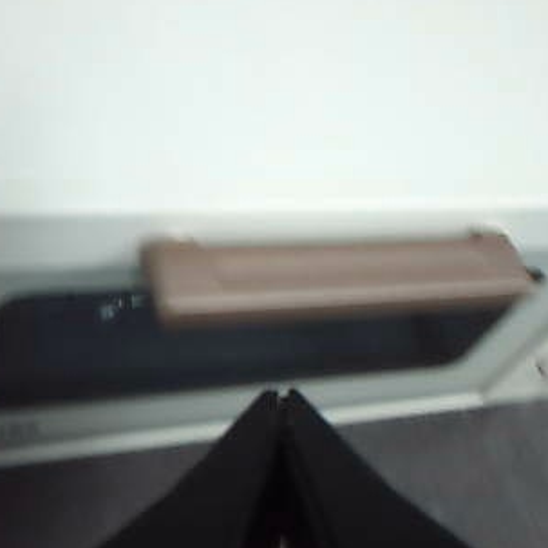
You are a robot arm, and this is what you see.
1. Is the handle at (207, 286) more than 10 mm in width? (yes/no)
yes
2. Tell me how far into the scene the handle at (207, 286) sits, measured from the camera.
I'd say 24.1 cm.
